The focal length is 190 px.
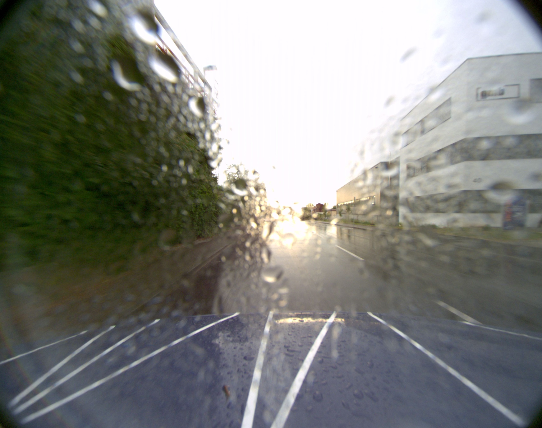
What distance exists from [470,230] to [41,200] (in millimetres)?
19100

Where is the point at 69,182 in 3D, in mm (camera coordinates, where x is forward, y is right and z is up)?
(4091, -4359, 727)

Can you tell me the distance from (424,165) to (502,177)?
19.0ft

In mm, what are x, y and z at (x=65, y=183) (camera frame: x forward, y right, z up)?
(3915, -4256, 666)

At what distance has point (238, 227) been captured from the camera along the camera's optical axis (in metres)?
22.9

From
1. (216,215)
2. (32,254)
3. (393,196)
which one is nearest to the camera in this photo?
(32,254)

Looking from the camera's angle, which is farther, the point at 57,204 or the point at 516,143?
the point at 516,143

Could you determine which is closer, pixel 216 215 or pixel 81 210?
pixel 81 210

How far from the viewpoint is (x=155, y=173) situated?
4478 millimetres

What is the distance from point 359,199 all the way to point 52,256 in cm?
3988

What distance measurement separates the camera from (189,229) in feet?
28.9

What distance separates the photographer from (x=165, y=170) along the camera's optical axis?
17.6 ft

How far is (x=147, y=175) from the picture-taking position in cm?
429

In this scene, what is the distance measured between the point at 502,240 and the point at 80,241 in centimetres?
1662

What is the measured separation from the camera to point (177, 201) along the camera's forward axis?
6.57m

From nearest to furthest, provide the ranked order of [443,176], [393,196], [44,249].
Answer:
[44,249] < [443,176] < [393,196]

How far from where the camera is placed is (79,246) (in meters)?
4.16

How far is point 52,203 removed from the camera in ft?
12.0

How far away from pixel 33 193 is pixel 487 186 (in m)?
21.7

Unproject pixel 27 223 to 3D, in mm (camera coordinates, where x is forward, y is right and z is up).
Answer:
(2962, -3805, -109)

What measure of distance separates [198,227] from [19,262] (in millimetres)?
6491

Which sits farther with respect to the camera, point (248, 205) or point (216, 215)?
point (248, 205)

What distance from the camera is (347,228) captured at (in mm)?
20957
